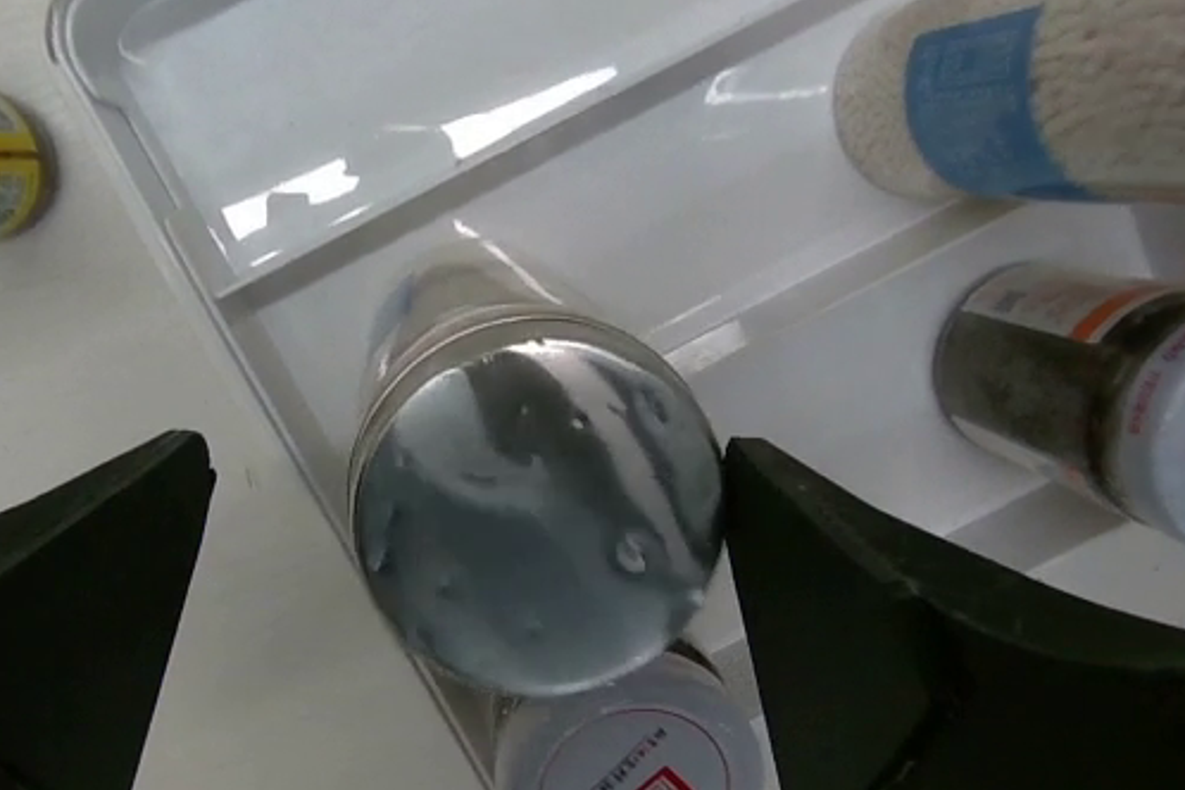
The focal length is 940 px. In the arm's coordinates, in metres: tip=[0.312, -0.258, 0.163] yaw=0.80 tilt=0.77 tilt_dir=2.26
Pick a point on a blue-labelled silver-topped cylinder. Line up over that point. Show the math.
Blue-labelled silver-topped cylinder: at (536, 474)
Where the gripper would land: (460, 456)
Gap right in the image: about 0.009 m
Gap up in the image: about 0.002 m
Image right, in the arm's axes = (cos(yaw), sin(yaw)) = (cos(0.80), sin(0.80)) = (0.697, 0.717)
Image up, in the arm's axes = (-sin(yaw), cos(yaw)) = (-0.717, 0.697)
Move = gap right * image right + gap up * image up = 0.009 * (0.697, 0.717) + 0.002 * (-0.717, 0.697) = (0.005, 0.008) m
Target = tip + move = (0.312, -0.258) + (0.005, 0.008) = (0.317, -0.250) m
Distance to move = sqrt(0.005^2 + 0.008^2) = 0.009 m
Lined up to begin with (within 0.02 m)? 0.009 < 0.02, so yes
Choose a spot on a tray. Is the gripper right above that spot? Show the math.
Tray: at (536, 20)
Where the gripper would land: (460, 456)
Gap right in the image: about 0.030 m
Gap up in the image: about 0.096 m
Image right, in the arm's axes = (cos(yaw), sin(yaw)) = (cos(0.80), sin(0.80)) = (0.697, 0.717)
Image up, in the arm's axes = (-sin(yaw), cos(yaw)) = (-0.717, 0.697)
Move = gap right * image right + gap up * image up = 0.030 * (0.697, 0.717) + 0.096 * (-0.717, 0.697) = (-0.048, 0.088) m
Target = tip + move = (0.312, -0.258) + (-0.048, 0.088) = (0.264, -0.170) m
Distance to move = sqrt((-0.048)^2 + 0.088^2) = 0.100 m
Lined up (within 0.02 m)? 0.100 >= 0.02, so no
